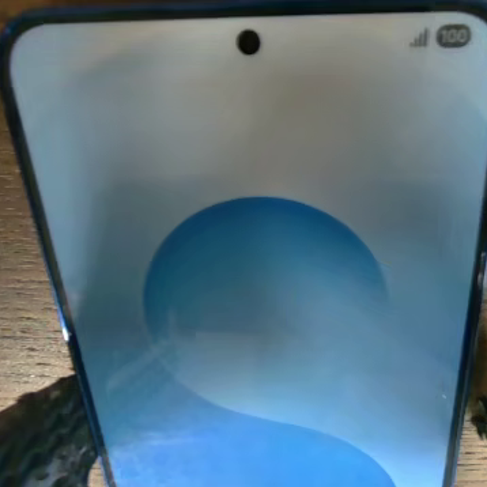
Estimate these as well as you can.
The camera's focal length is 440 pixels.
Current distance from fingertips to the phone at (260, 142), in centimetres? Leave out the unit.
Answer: 5.7
